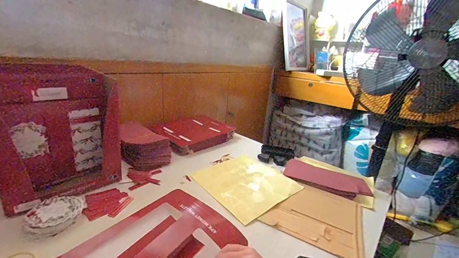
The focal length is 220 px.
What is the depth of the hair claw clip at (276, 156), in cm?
72.6
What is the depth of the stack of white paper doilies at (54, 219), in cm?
39.2
